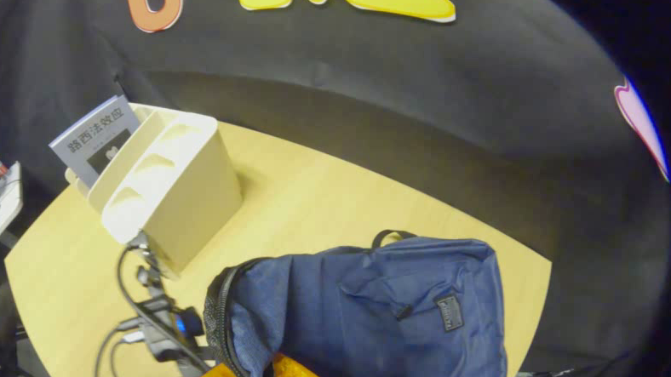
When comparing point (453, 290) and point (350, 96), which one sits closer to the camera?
point (453, 290)

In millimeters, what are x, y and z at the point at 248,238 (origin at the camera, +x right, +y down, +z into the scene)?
(-150, 96, 461)

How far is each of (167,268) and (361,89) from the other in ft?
1.494

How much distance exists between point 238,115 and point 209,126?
1.052ft

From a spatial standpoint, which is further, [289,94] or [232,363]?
[289,94]

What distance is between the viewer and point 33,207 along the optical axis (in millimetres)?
776

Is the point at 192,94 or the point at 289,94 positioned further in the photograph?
the point at 192,94

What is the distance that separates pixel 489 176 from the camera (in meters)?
0.398

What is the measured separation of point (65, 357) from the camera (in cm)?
24.9

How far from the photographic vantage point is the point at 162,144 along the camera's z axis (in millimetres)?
382

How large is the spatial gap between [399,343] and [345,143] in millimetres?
411

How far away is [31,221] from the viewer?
2.530 feet

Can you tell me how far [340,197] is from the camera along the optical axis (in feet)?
1.722

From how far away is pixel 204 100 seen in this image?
697 millimetres

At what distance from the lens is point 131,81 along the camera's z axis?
2.595 feet

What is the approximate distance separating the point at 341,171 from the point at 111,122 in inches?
18.58

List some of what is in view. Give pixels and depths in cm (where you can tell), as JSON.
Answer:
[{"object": "blue schoolbag", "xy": [388, 322]}, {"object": "white bookshelf", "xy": [168, 176]}, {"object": "wooden table", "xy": [312, 202], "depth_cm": 51.5}]

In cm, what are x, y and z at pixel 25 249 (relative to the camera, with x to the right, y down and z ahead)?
(-92.7, 13.6, 43.4)
